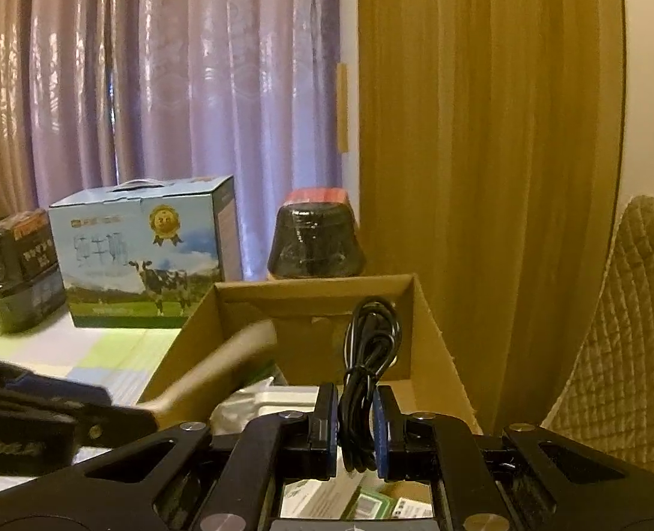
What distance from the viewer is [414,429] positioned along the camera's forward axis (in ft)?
0.320

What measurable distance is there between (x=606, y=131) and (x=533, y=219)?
0.228 m

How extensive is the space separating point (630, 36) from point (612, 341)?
563mm

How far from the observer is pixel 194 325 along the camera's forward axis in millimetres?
389

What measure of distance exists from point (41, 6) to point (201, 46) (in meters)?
0.740

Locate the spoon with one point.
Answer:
(230, 362)

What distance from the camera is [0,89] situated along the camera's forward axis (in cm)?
137.7

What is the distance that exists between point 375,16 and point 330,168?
866 millimetres

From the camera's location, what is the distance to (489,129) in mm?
698

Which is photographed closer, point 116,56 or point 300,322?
point 300,322

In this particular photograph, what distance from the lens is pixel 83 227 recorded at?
1.924 feet

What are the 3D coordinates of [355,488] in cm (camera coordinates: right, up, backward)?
(1.8, -15.0, -27.8)

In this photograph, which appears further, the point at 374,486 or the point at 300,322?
the point at 300,322

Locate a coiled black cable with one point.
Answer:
[371,347]

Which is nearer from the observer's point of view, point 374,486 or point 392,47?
point 374,486

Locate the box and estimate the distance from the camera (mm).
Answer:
[308, 287], 454 mm

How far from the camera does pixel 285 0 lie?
1.319 meters

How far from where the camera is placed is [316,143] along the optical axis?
1464 millimetres

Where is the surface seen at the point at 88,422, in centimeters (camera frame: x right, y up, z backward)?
(-8.5, -5.4, -13.6)

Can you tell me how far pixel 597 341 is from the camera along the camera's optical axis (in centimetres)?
68.6
